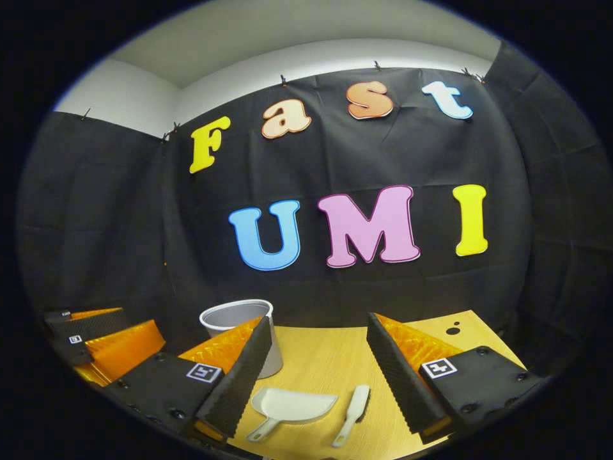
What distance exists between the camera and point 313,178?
585mm

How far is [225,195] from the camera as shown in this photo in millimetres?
674

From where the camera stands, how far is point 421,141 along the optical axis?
486 mm

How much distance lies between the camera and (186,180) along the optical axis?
711 mm

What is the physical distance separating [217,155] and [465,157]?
84.7cm

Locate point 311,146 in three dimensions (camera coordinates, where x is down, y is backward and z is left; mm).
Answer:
(-284, -573, -14)

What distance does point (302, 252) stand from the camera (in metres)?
0.626

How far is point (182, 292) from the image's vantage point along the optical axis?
684 mm

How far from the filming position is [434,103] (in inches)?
17.62

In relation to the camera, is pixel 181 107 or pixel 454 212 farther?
pixel 181 107

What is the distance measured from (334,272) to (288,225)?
8.42 inches

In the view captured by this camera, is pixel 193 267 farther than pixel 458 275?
Yes

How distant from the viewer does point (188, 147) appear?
2.270ft

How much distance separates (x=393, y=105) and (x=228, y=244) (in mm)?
769

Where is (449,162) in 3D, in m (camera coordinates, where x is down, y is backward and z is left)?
(-0.233, -0.471, -0.424)

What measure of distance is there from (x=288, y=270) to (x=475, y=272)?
63.2 centimetres
